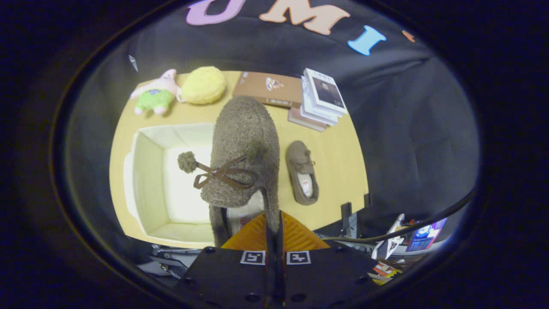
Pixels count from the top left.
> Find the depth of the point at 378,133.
876 mm
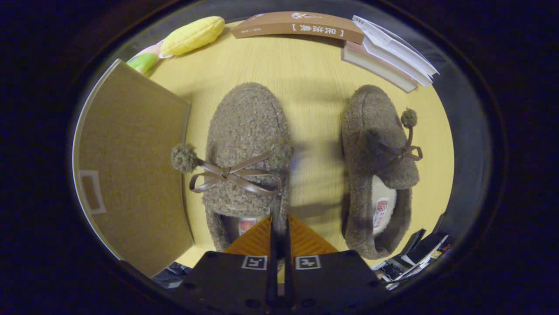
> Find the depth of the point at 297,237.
96 mm
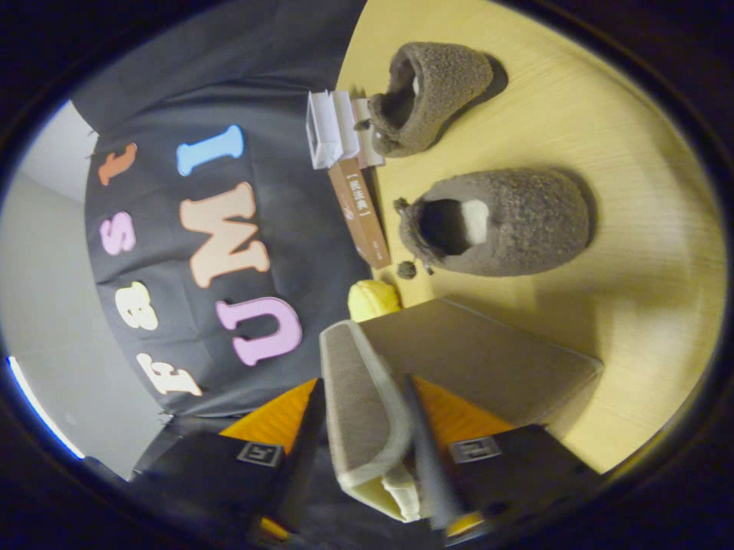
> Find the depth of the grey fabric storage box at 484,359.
164 mm
